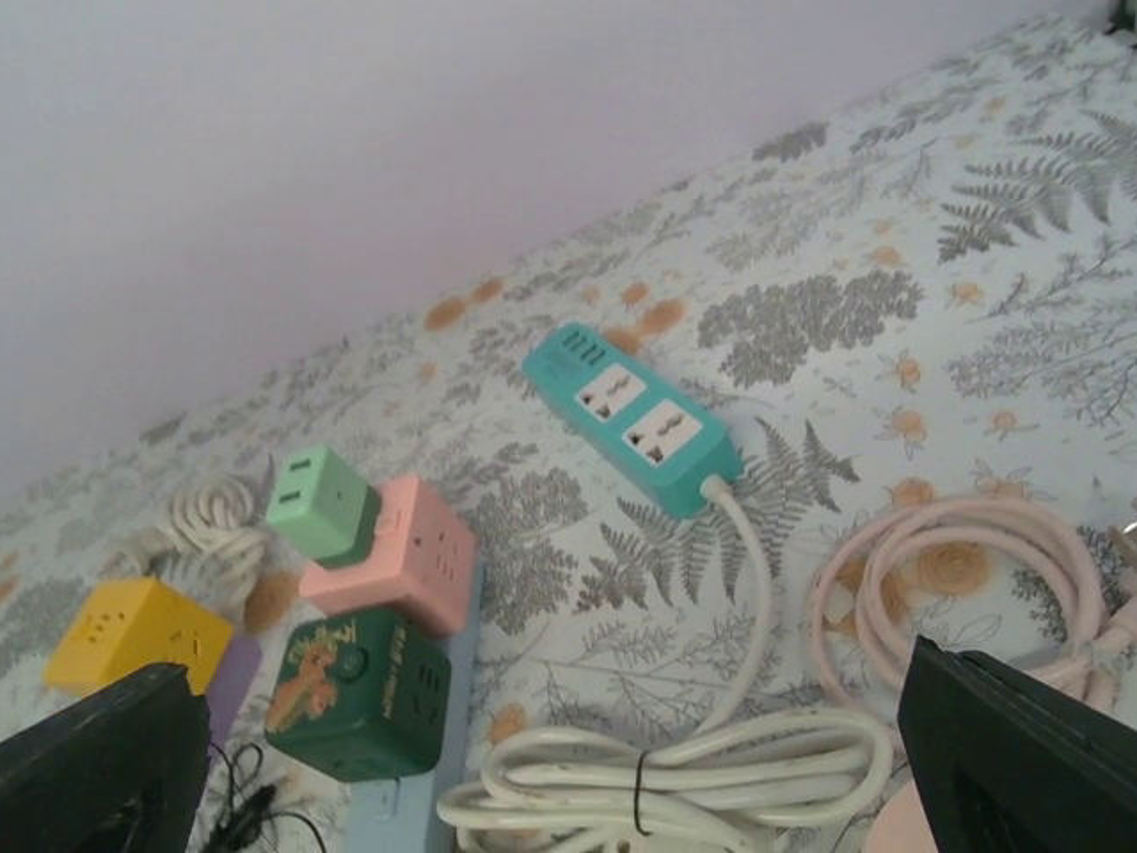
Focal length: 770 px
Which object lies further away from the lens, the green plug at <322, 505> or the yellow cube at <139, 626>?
the yellow cube
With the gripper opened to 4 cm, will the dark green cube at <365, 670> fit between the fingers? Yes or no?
no
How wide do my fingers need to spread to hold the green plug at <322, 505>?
5.3 cm
